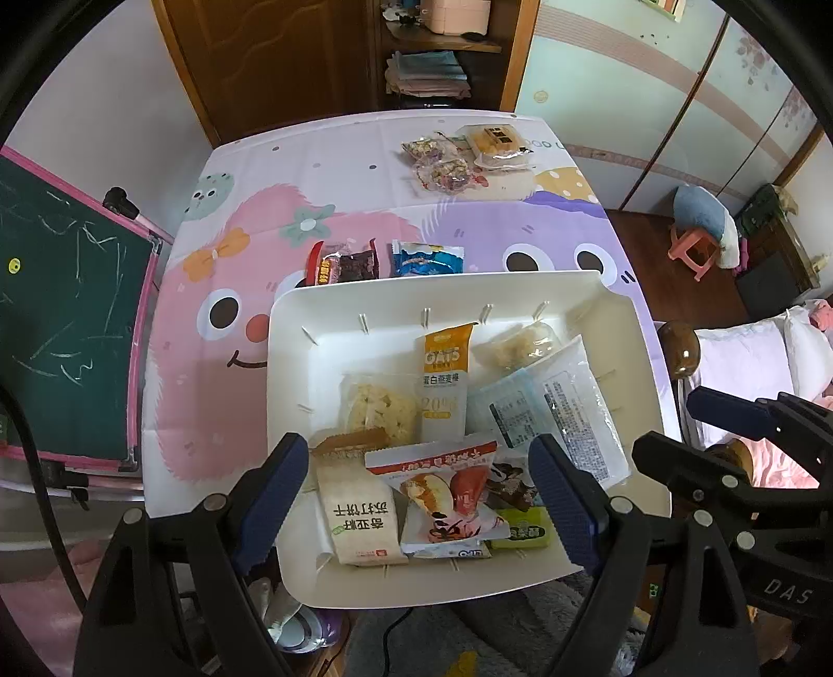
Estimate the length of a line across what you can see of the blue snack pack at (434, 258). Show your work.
Real size ~ 7.7 cm
Endpoints: (393, 258), (463, 258)
Size in pixels = 463 - 393 = 70 px
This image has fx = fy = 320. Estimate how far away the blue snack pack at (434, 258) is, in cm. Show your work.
Depth = focal length * real size / size in pixels = 320 * 7.7 / 70 = 35.2 cm
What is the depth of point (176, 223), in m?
0.98
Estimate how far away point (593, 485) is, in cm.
7.8
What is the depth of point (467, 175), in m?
0.38
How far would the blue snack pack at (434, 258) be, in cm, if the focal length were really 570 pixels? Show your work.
Depth = focal length * real size / size in pixels = 570 * 7.7 / 70 = 62.7 cm
